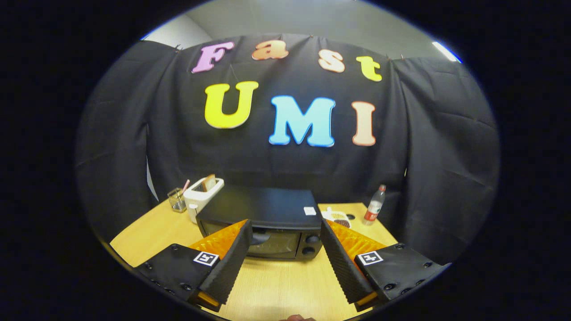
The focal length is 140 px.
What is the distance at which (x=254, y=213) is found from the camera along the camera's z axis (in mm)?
326

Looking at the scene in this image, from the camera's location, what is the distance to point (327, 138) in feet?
2.262

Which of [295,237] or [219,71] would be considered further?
[219,71]

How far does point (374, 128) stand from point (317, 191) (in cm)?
51.6

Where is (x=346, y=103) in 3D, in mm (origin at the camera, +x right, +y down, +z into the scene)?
(298, -356, 654)

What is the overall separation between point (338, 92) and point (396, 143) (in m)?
0.481

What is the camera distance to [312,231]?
0.936 feet

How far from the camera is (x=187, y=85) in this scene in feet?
1.884

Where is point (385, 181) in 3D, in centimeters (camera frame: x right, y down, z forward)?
(57.4, 13.1, 71.8)

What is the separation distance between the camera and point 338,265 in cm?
7.3

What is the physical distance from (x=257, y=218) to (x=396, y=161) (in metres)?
0.824

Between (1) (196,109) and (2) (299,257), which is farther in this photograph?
(1) (196,109)

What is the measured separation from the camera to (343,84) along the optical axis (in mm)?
630

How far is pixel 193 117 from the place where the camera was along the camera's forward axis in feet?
2.052

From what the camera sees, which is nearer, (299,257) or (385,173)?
(299,257)

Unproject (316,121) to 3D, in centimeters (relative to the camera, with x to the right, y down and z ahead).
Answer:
(12.9, -23.4, 66.9)

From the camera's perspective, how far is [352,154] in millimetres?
712

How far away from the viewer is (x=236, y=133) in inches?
26.16

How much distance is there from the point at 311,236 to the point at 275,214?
0.107 m

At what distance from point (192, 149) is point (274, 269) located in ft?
2.473

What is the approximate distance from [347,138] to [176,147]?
97.3 centimetres
